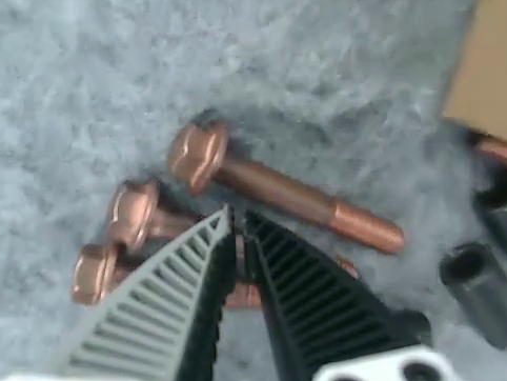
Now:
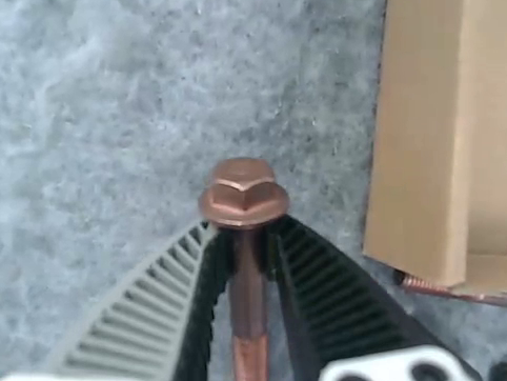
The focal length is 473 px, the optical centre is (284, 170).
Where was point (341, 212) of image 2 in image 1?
[429, 67]
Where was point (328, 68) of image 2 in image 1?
out of view
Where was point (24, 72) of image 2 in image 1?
out of view
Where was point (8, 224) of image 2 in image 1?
[76, 32]
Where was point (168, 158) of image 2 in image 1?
out of view
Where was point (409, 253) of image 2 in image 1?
[504, 118]
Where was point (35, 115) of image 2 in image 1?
out of view
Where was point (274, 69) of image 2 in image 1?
out of view
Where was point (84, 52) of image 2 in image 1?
out of view
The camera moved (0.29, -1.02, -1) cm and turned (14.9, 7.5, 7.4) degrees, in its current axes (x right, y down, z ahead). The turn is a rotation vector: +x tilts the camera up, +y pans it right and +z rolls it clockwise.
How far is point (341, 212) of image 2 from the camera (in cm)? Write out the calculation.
Same point in image 1: (429, 67)
Lens distortion: small
Corrected for the turn = (429, 67) rotated by (-14.9, -7.5, -7.4) degrees = (355, 180)
Parallax in y = 180 - 212 = -32 px
Pixels from centre = 180 - 170 = 10 px
Depth = (focal length * move down - pixels from centre * move ahead) / parallax = (473 * (-1.02) - 10 * (-1)) / (-32) = (-482.46 - (-10)) / (-32) = -472.46 / (-32) = 14.8 cm
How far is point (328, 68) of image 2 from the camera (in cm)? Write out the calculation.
Same point in image 1: out of view, so can't triangulate
Depth: about 15.4 cm
